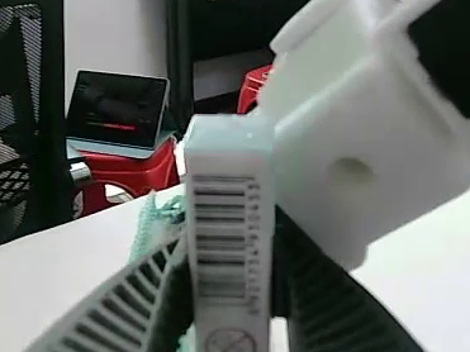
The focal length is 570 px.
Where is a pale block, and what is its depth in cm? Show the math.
Pixel: (227, 253)
Edge pixels: (189, 258), (271, 258)
Size in pixels = 271 - 189 = 82 px
True size ~ 1.6 cm
Distance from the camera = focal length * true size / size in pixels = 570 * 1.6 / 82 = 11.1 cm
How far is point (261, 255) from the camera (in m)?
0.108
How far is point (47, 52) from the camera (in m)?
0.753
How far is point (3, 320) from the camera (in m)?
0.443
